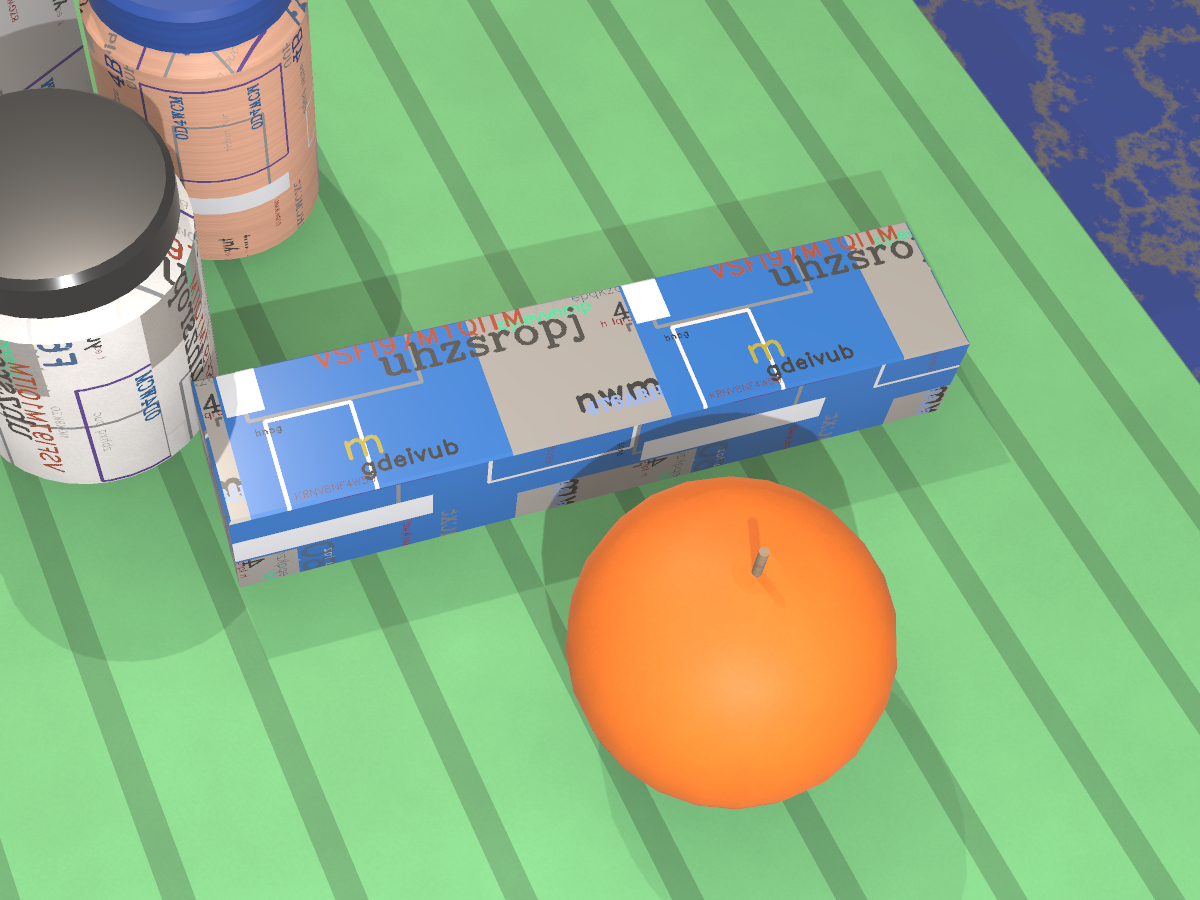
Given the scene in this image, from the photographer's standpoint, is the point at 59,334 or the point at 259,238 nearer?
the point at 59,334

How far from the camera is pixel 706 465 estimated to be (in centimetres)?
50.7

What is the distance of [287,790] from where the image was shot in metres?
0.449

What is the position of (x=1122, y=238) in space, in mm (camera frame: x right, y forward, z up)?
(463, 1553, 187)

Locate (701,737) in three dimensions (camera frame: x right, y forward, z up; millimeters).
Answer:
(23, 405, -66)

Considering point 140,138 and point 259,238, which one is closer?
point 140,138

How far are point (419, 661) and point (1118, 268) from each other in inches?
47.09

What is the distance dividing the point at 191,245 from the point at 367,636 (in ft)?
0.373

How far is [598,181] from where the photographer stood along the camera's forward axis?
0.561 meters

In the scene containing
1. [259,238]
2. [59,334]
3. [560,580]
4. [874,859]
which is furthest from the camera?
[259,238]

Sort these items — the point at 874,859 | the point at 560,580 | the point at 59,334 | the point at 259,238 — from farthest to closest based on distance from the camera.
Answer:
the point at 259,238
the point at 560,580
the point at 874,859
the point at 59,334

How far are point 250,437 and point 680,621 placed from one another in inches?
5.11

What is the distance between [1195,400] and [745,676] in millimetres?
215

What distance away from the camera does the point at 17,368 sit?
1.422ft

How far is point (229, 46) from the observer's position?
17.90 inches

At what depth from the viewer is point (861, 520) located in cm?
50.6

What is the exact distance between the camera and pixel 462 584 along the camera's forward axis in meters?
0.484

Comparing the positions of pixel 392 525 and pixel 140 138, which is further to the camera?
pixel 392 525

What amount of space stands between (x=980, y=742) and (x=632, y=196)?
204 mm

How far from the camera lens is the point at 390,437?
1.517ft

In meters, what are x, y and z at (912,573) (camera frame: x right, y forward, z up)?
(0.089, 0.499, -0.035)

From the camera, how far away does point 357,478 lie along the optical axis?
1.493 ft

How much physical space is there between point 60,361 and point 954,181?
296 mm
